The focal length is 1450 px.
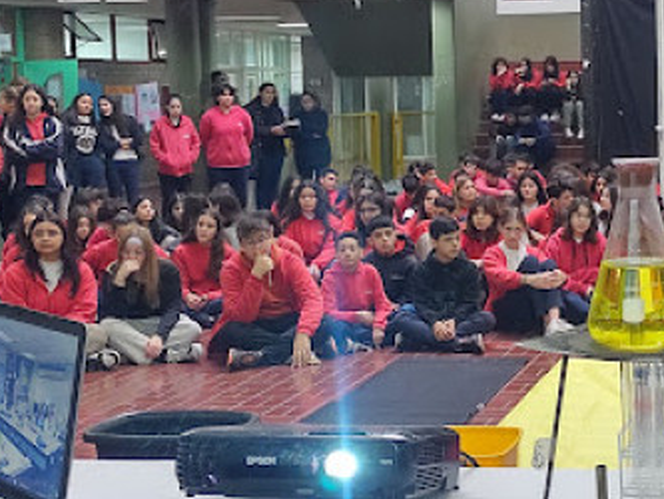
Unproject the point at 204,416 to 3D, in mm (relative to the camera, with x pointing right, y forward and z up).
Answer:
(-272, 3297, -365)

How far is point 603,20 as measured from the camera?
12.4 m

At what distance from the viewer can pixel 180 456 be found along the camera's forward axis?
252 cm

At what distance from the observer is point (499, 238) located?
9552 mm

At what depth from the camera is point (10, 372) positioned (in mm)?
2674

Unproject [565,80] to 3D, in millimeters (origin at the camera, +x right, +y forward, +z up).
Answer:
(2934, 18106, 2137)

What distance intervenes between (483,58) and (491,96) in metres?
1.75

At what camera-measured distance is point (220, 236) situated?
10061mm

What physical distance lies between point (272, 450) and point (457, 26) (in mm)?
16310

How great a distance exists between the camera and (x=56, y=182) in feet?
42.4

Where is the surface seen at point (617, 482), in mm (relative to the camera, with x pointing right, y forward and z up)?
(493, 2485, -405)

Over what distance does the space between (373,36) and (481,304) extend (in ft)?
36.4

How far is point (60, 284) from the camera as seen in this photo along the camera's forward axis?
854 cm

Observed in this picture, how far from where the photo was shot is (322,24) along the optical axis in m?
19.6

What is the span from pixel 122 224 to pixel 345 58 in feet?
36.0

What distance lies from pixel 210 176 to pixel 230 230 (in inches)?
146

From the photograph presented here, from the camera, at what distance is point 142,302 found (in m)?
8.96
